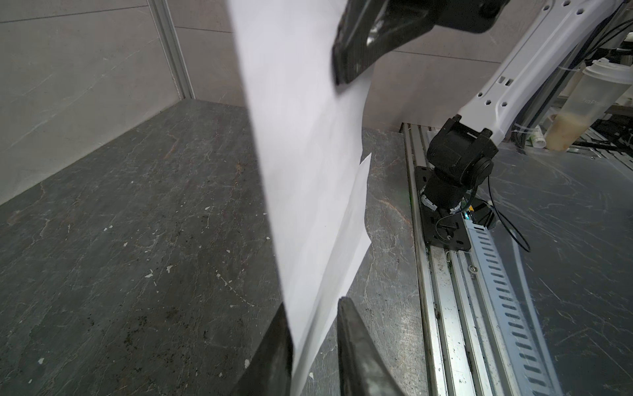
Question: what depth is point (529, 257) at
[centimeters] Digits only.
Answer: 35.6

Question: What's the z-distance of point (68, 230) from the camera (centimeters)? Digits only.
Answer: 35.2

Question: Point (168, 60) is how far from the camera (centimeters)? Digits only.
Answer: 68.7

Question: From this vantage point, how far off is point (452, 214) (centimeters)? Digits only.
Answer: 39.9

